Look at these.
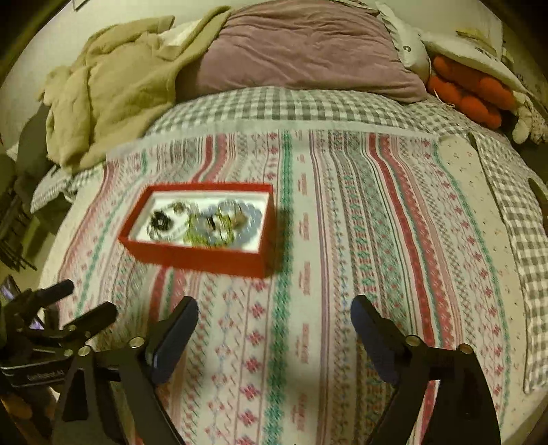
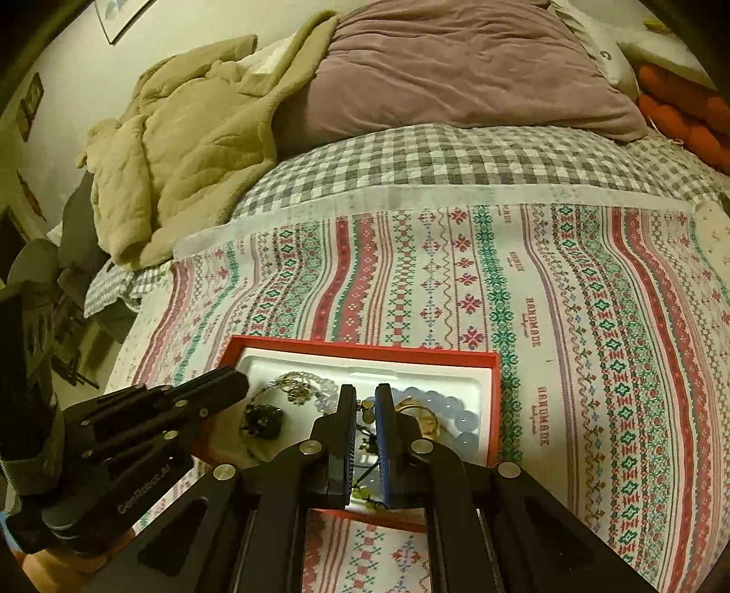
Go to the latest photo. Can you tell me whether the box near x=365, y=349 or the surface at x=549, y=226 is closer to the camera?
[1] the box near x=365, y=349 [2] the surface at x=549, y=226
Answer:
1
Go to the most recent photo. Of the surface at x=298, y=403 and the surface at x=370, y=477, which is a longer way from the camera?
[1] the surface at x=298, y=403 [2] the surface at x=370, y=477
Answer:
1
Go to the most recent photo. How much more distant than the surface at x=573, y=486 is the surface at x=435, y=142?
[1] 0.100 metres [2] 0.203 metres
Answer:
2
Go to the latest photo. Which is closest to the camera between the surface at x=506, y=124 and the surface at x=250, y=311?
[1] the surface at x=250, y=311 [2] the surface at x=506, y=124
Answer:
1
